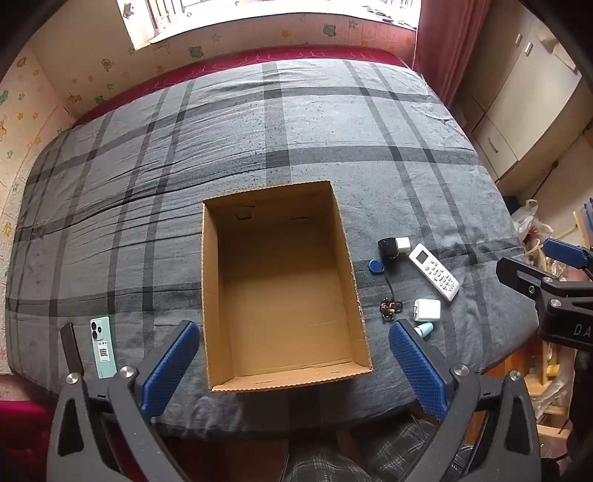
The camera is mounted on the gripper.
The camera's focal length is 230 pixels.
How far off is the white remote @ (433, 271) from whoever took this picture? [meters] It's roughly 0.404m from the lens.
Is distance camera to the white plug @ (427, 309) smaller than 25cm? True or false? false
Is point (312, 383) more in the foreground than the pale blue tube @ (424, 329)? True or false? true
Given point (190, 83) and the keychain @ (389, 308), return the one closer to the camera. the keychain @ (389, 308)
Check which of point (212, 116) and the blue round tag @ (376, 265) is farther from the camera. Point (212, 116) is farther.
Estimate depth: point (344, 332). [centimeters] Around 38.5cm.
